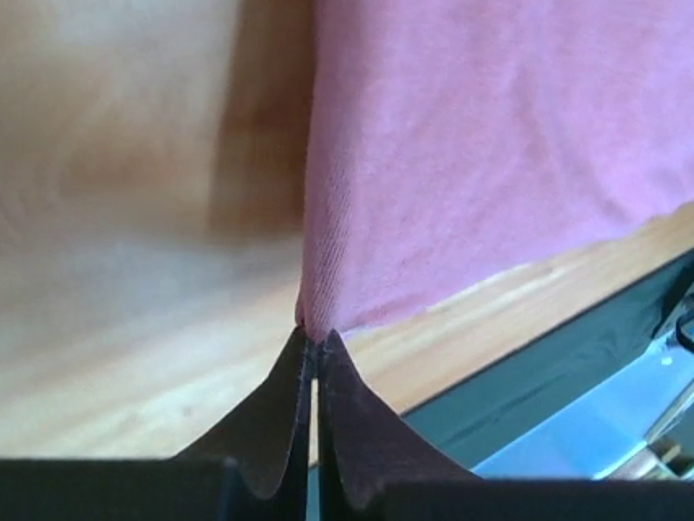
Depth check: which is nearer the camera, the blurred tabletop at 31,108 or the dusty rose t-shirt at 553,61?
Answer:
the blurred tabletop
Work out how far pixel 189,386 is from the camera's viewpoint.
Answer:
6.7 inches
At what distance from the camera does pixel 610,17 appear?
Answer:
6.1 inches
